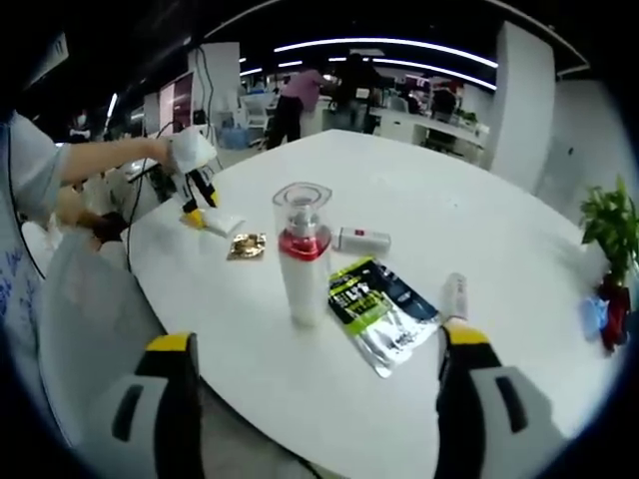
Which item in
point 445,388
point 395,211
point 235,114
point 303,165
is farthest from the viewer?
point 235,114

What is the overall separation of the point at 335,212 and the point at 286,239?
276 mm

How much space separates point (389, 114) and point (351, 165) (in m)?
2.168

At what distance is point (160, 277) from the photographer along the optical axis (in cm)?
28.8

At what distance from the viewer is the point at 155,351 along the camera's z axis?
0.066 metres

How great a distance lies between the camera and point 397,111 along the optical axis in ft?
9.073

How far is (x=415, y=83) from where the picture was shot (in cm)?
322.8

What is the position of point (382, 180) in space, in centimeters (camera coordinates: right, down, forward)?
(18.4, -16.5, 55.8)

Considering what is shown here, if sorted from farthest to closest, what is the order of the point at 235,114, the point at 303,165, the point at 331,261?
1. the point at 235,114
2. the point at 303,165
3. the point at 331,261

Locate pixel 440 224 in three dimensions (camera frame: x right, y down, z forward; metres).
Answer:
(0.268, -0.031, 0.401)

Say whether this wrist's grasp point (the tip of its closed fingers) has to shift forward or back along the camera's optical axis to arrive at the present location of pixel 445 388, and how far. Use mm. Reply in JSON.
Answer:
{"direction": "back", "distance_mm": 77}

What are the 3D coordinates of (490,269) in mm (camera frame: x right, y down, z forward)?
(326, 60, 292)

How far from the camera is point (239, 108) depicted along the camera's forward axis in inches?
120.34

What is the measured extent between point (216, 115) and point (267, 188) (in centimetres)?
388.5

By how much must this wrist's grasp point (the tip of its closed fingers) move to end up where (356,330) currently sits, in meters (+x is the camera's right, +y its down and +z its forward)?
(0.035, 0.055, 0.103)

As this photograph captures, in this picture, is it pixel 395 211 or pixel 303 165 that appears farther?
pixel 303 165

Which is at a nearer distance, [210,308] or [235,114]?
[210,308]

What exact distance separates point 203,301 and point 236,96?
4064mm

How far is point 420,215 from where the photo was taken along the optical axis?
1.393ft

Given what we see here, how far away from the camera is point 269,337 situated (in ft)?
0.747

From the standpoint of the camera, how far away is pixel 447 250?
336 millimetres

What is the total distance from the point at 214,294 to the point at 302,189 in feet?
0.713

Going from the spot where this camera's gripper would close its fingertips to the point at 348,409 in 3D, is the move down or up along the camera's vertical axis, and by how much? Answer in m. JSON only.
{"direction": "down", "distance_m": 0.121}

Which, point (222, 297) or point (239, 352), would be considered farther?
point (222, 297)

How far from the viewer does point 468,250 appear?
33.4 centimetres

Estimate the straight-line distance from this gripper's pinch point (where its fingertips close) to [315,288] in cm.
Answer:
6.7

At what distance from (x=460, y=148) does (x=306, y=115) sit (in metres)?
2.282
